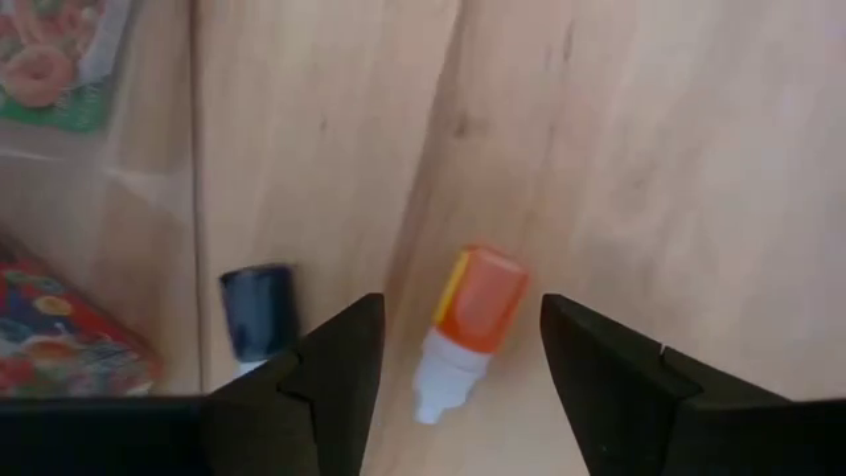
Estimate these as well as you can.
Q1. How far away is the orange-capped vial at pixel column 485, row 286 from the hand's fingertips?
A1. Approximately 0.4 inches.

